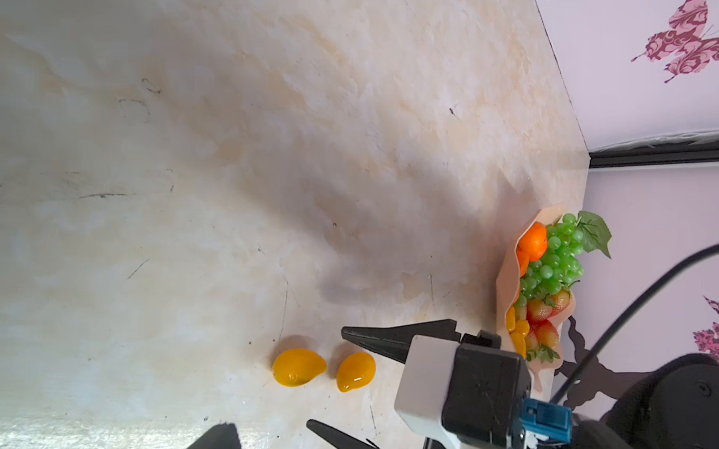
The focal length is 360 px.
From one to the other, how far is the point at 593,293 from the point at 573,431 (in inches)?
33.69

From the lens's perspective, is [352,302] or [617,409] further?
[352,302]

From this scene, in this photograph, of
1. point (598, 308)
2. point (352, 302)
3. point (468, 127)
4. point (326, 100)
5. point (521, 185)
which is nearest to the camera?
point (326, 100)

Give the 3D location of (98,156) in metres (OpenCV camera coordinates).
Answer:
(-0.125, -0.030, 0.192)

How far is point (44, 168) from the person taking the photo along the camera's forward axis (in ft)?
0.588

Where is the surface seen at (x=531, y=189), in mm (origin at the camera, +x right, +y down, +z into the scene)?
(286, -55, 560)

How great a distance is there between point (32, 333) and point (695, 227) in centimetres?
102.5

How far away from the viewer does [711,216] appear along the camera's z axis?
26.92 inches

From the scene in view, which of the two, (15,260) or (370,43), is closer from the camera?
(15,260)

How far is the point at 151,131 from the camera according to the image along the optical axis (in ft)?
0.676

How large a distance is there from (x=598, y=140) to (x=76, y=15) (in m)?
0.992

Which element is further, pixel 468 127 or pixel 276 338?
pixel 468 127

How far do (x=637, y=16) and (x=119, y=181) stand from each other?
2.519 ft

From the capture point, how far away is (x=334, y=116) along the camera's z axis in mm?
286

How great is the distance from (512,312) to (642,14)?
1.746ft

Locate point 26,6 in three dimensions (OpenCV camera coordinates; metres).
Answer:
(-0.140, -0.087, 0.175)

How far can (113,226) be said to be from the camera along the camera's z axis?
0.196 m

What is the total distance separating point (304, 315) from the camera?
0.892 ft

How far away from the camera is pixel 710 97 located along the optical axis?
2.114ft

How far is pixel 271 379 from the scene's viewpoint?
256mm

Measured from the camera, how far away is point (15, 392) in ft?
0.569

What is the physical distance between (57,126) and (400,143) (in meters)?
0.239

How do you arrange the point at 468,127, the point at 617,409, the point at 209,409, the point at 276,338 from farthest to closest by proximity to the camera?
1. the point at 468,127
2. the point at 276,338
3. the point at 209,409
4. the point at 617,409
